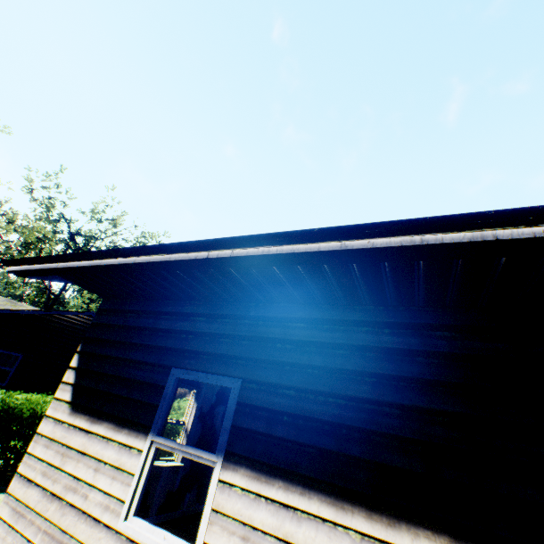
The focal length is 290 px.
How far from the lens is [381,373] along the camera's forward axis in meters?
2.60

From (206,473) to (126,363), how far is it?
4.68 metres

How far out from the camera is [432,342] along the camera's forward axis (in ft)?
8.38

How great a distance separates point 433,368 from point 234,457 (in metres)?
2.02

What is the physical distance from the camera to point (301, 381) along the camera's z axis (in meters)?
2.85

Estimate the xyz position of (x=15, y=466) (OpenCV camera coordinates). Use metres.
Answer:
(-8.57, 6.53, 9.35)

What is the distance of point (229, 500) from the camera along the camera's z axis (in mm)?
2570

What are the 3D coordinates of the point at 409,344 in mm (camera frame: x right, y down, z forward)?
(1266, 672, 2622)

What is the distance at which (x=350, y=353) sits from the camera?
2796 millimetres

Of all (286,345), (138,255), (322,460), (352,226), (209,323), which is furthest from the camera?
(209,323)

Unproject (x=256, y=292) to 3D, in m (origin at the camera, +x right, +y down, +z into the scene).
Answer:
(-0.18, 0.25, 3.31)

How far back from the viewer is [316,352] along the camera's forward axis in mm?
2938

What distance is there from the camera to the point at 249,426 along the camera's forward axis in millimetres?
2833

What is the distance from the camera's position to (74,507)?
10.4 ft

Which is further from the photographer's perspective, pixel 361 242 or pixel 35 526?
pixel 35 526

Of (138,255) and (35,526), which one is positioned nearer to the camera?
(138,255)

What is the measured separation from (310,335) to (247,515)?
168 centimetres

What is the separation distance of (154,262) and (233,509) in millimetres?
2385

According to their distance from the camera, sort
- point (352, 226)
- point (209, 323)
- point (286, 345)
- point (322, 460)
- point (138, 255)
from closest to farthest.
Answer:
1. point (352, 226)
2. point (322, 460)
3. point (138, 255)
4. point (286, 345)
5. point (209, 323)

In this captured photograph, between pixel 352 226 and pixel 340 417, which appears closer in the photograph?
pixel 352 226

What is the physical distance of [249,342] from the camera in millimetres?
3316

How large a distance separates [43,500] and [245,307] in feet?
11.0

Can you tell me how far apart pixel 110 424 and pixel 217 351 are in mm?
1673
